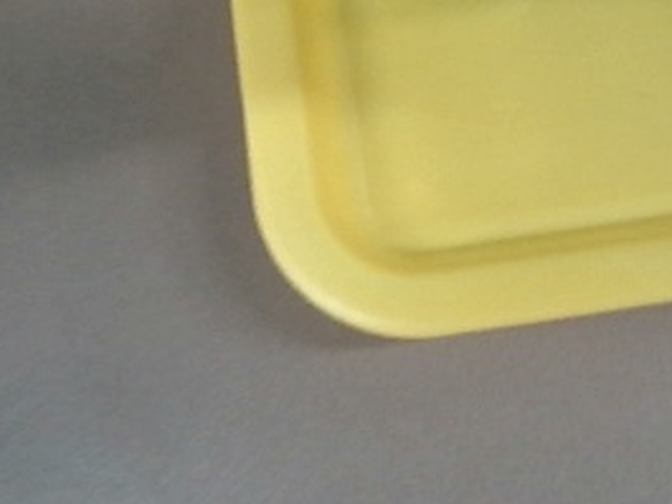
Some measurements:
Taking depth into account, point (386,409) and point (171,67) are 10.6cm apart.
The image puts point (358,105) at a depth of 25.0cm.
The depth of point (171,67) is 26.2cm.
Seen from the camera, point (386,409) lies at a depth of 24.2cm.
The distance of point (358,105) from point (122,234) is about 6.9cm.
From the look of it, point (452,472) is 23.8cm from the camera.
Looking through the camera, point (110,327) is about 25.1cm away.
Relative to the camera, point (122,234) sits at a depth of 25.5cm.
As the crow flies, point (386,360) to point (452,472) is 3.1cm.
